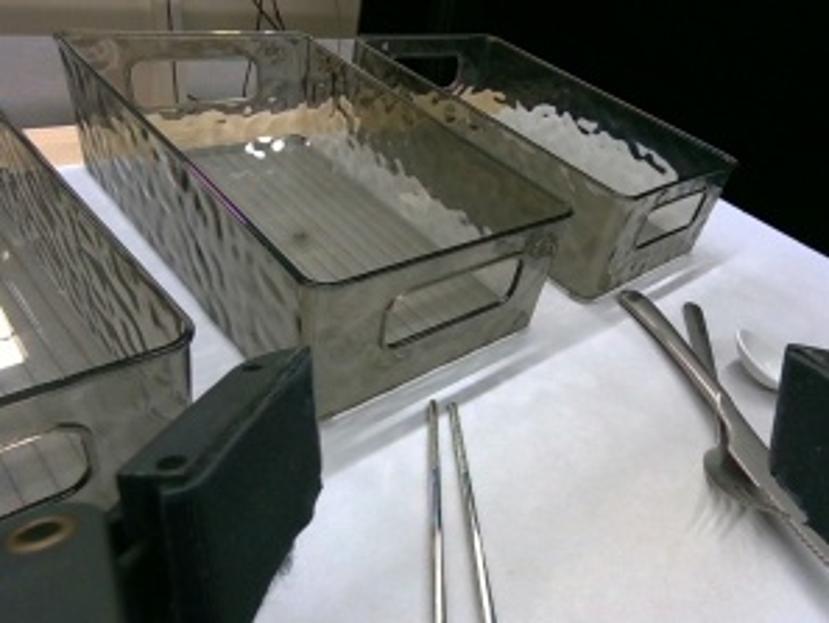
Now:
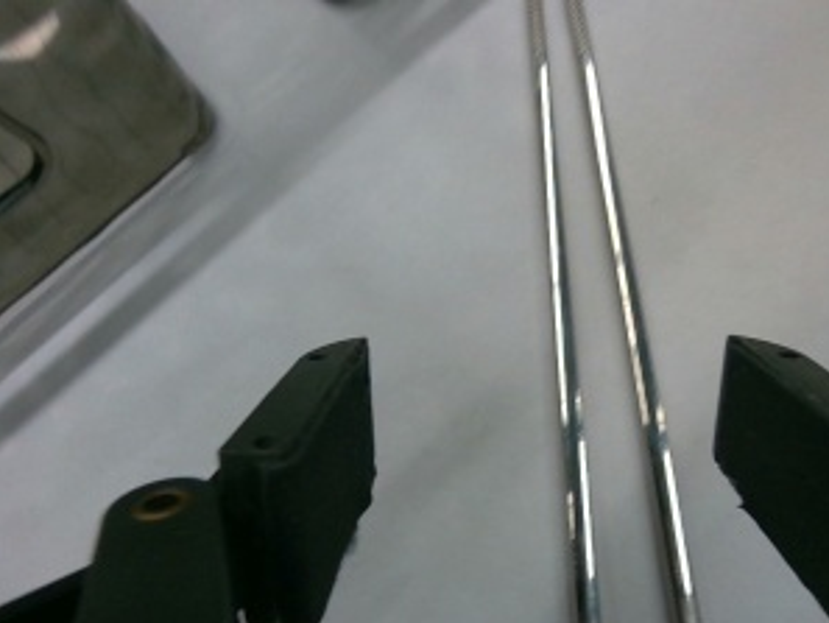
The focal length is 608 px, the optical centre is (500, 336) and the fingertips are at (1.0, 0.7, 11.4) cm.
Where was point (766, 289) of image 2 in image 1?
out of view
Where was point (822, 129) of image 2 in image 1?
[620, 534]
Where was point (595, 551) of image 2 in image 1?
out of view
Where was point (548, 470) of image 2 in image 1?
out of view
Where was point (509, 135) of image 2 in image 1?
[410, 517]
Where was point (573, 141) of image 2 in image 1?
[456, 525]
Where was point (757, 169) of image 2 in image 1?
[581, 556]
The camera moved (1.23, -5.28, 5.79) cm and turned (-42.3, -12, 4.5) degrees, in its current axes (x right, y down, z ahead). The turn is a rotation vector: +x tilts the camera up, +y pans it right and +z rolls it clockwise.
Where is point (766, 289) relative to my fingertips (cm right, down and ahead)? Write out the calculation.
Match in image 1: out of view, so can't triangulate
Depth by eye ≈ 16.7 cm
Right of the camera = (x - centre x) · depth / focal length = (766 - 500) · 16.7 / 608 = 7.3 cm
Down from the camera = (y - centre y) · depth / focal length = (289 - 336) · 16.7 / 608 = -1.3 cm
Offset = (right, down, depth) - fingertips = (7.3, -1.3, 16.7) - (1.0, 0.7, 11.4) = (6.3, -2.0, 5.3) cm
Would the fingertips close on that exact spot? no
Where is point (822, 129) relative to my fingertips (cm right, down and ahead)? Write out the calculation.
Match in image 1: (620, 534)
Lens distortion: small
Corrected for the turn = (620, 534) rotated by (42.3, 12, -4.5) degrees = (774, 40)
Disparity in y = 40 - 129 = -89 px
Pixels from centre = 40 - 336 = -296 px
Depth = (focal length · move down - pixels from centre · move ahead) / disparity = (608 · (-5.28) - (-296) · 5.79) / (-89) = (-3210.24 - (-1713.84)) / (-89) = -1496.4 / (-89) = 16.8 cm
Right of the camera = (x - centre x) · depth / focal length = (822 - 500) · 16.8 / 608 = 8.9 cm
Down from the camera = (y - centre y) · depth / focal length = (129 - 336) · 16.8 / 608 = -5.7 cm
Offset = (right, down, depth) - fingertips = (8.9, -5.7, 16.8) - (1.0, 0.7, 11.4) = (7.9, -6.4, 5.4) cm
Would the fingertips close on that exact spot? no
